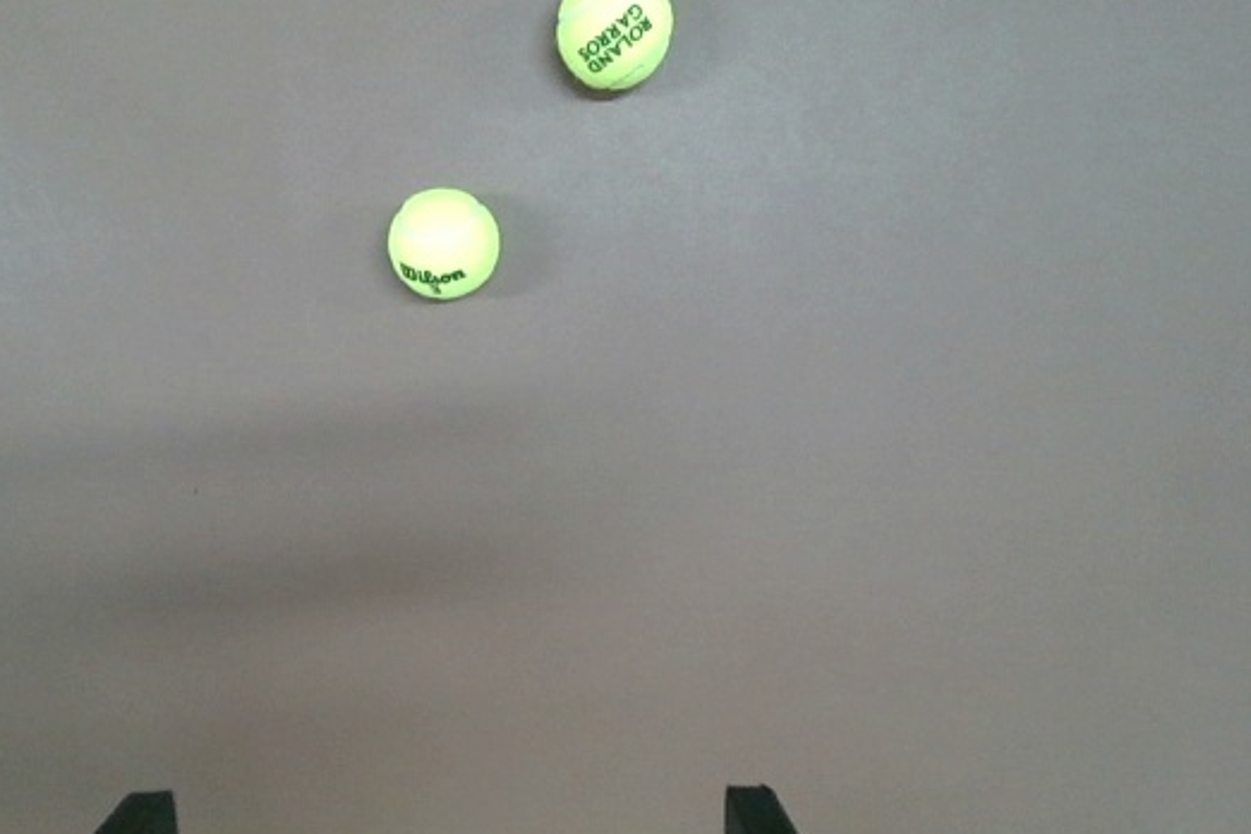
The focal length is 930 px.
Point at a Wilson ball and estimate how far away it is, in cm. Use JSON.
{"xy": [444, 245], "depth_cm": 55.0}
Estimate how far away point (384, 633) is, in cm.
67.0
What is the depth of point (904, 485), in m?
0.64
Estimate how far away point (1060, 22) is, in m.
0.57
